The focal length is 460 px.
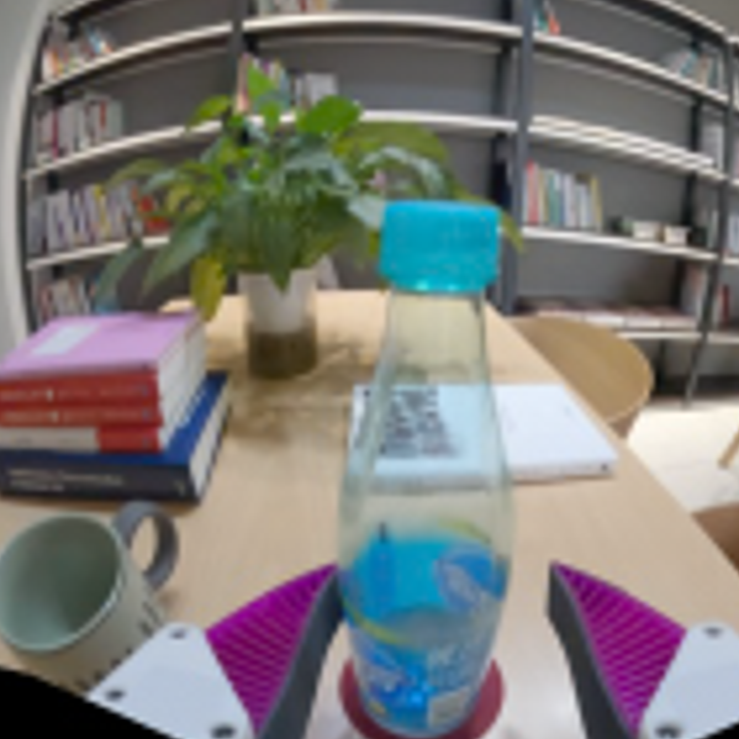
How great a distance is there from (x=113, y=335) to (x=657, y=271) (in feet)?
7.88

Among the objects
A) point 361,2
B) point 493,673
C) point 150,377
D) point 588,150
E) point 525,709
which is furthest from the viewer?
point 588,150

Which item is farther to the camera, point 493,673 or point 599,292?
point 599,292

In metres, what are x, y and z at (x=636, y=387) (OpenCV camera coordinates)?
(0.418, 0.026, 0.643)

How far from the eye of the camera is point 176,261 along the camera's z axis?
42.1cm

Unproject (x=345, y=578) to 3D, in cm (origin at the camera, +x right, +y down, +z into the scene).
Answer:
(-1.0, 6.8, 14.1)

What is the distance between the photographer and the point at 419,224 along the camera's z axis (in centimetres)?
10.2

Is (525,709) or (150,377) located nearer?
(525,709)

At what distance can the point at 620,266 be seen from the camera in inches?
78.65

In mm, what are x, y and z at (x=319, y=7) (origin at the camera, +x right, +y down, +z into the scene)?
(-267, -1421, 1382)

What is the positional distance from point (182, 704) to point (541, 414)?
0.43 metres

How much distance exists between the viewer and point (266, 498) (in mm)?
360

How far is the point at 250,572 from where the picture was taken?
28.5 centimetres

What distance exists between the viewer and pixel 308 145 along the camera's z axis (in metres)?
0.47

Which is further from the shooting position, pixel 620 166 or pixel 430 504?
pixel 620 166

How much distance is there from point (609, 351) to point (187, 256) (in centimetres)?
70.8

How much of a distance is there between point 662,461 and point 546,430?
4.974 feet

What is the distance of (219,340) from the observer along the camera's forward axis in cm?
71.6

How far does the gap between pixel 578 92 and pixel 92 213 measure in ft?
7.23

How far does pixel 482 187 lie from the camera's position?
6.109 feet

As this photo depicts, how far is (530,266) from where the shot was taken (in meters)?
1.99

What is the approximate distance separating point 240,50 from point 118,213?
82.2cm

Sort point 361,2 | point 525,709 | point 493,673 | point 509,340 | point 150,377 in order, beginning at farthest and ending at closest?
point 361,2, point 509,340, point 150,377, point 493,673, point 525,709
